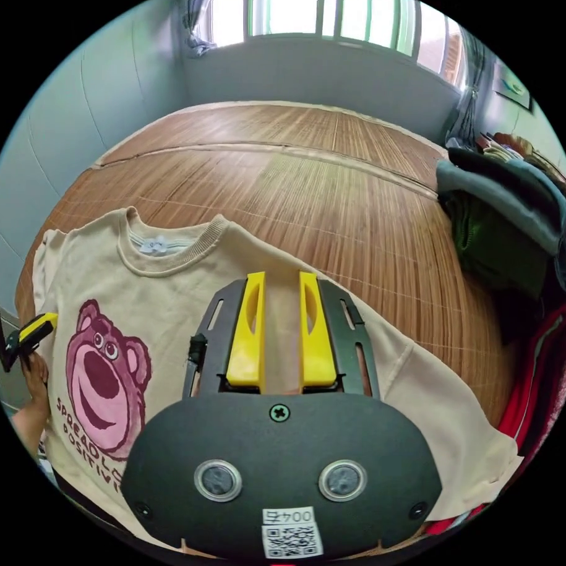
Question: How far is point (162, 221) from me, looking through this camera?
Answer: 19.9 cm

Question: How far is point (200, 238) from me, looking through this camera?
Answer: 17.2 cm

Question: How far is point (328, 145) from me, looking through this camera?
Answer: 30.4 cm

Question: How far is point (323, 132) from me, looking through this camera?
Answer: 35.0 cm

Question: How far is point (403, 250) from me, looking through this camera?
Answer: 19.0 cm

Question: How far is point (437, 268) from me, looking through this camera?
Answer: 18.0 cm

